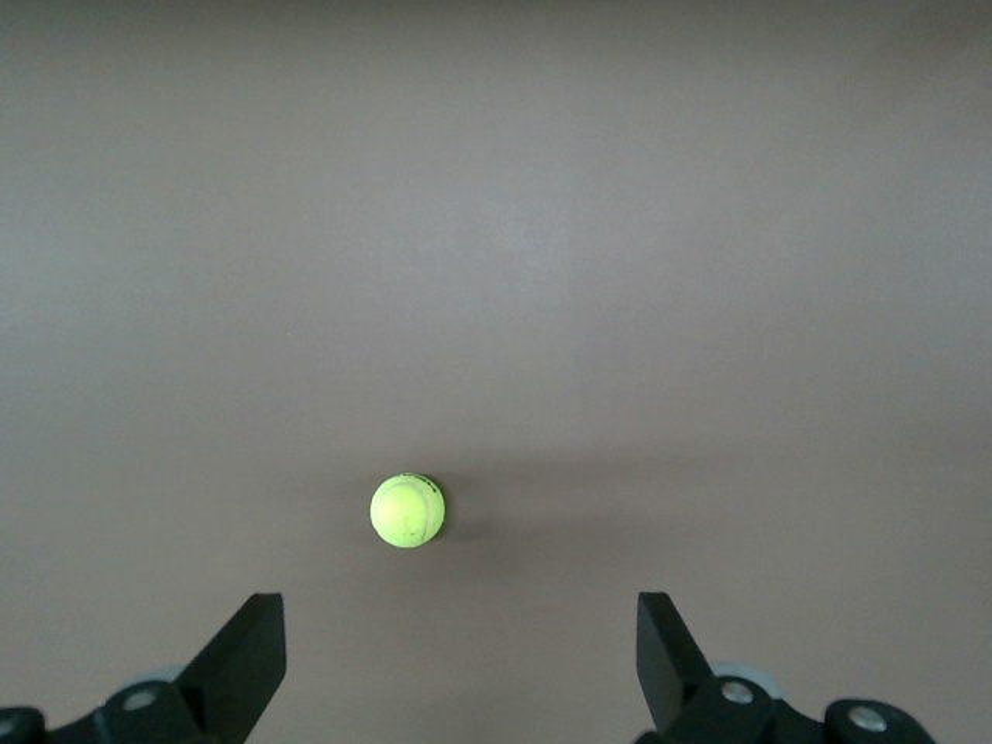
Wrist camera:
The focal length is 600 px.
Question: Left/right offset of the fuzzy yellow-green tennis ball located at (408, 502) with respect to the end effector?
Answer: Left by 0.070 m

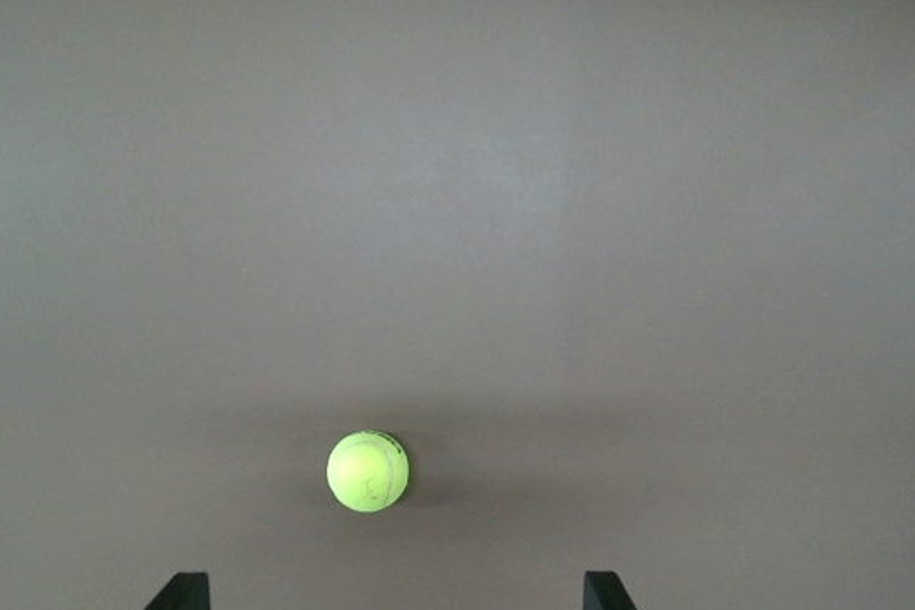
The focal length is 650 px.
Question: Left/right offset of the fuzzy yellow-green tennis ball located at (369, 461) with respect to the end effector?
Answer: Left by 0.045 m

